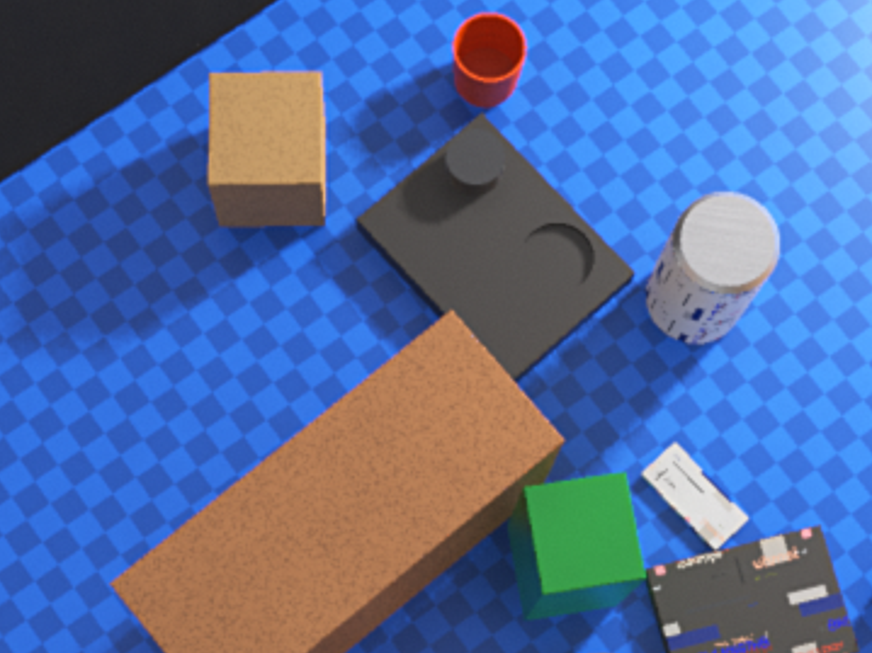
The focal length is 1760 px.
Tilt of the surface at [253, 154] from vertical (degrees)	90°
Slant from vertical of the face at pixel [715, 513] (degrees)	90°
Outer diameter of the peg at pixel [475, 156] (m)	0.039m
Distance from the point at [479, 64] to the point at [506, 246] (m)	0.140m
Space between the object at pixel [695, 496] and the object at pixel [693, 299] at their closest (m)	0.070m
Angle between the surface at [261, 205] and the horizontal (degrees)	90°
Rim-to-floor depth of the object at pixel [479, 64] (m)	0.045m
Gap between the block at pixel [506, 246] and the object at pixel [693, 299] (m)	0.010m
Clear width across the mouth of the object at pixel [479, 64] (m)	0.046m
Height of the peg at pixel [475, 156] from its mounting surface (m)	0.022m
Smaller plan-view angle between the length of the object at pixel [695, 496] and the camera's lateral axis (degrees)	47°
